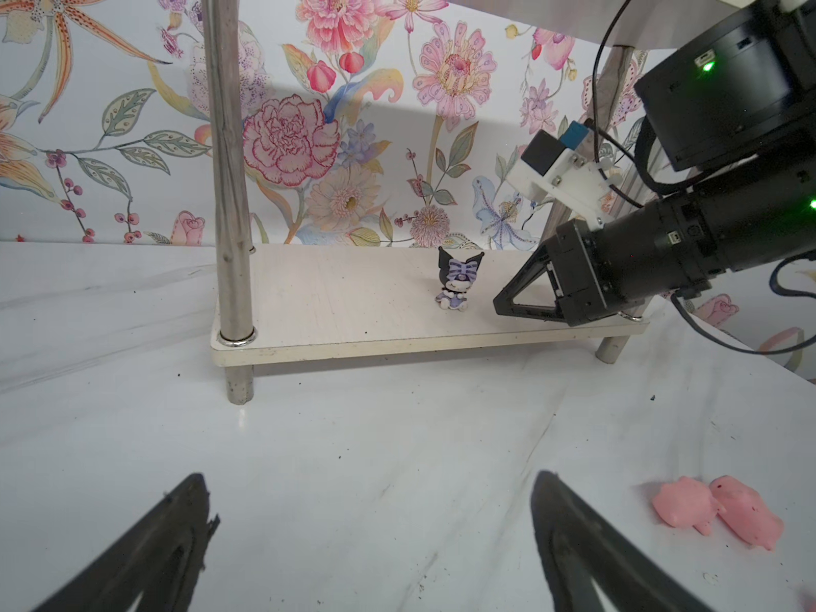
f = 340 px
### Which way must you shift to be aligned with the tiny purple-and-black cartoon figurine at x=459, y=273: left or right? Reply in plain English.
Easy: right.

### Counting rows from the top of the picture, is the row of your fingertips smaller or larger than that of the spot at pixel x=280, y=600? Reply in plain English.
The row number is smaller for the fingertips.

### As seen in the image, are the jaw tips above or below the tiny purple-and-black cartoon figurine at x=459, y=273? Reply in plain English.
The jaw tips appear below the tiny purple-and-black cartoon figurine at x=459, y=273 in the image.

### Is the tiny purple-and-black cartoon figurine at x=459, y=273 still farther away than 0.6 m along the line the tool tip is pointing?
No

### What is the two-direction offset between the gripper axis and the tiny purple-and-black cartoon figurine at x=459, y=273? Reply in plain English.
It's 0.096 m right and 0.051 m down.

